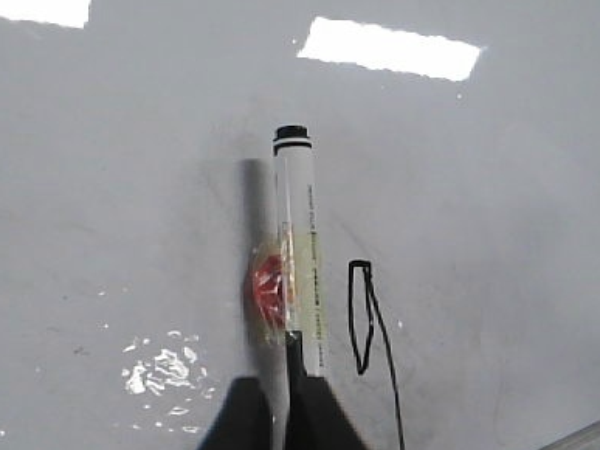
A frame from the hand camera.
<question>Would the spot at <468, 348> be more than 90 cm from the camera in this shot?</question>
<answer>No</answer>
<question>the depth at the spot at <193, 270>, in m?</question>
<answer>0.293 m</answer>
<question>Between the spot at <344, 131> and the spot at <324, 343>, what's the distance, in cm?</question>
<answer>10.5 cm</answer>
